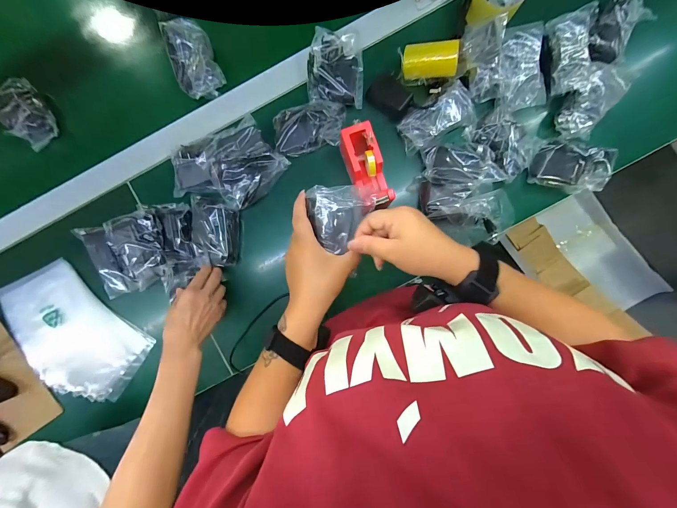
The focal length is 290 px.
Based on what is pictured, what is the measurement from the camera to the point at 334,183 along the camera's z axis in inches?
21.71

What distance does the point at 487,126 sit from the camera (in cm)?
49.3

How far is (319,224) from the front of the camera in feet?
1.139

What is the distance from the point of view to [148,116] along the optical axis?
3.069ft

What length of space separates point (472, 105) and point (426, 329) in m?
0.435

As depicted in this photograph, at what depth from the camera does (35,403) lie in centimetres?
56.9

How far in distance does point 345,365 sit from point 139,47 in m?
1.120

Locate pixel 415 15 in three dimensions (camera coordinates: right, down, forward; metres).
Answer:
(0.132, -0.408, 0.505)

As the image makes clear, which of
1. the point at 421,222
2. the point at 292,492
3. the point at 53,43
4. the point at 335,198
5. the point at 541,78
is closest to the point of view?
the point at 292,492

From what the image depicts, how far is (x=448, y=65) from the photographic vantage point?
46.6cm

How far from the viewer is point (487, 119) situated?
0.494 m

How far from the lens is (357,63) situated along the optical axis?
1.612ft

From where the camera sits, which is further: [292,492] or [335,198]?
[335,198]

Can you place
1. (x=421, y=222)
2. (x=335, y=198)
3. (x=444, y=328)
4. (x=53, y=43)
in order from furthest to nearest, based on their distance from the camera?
(x=53, y=43), (x=335, y=198), (x=421, y=222), (x=444, y=328)

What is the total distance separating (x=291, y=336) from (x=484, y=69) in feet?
1.628

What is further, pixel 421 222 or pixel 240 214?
pixel 240 214

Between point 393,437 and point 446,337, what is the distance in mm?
81

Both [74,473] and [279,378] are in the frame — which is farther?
[74,473]

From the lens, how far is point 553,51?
0.482 m

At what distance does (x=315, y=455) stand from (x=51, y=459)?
459 mm

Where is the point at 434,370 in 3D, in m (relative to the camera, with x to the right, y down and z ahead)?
(0.067, 0.081, 0.206)

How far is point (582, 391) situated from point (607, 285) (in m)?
1.014

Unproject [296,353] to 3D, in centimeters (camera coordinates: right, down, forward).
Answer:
(-4.8, 11.3, 33.4)
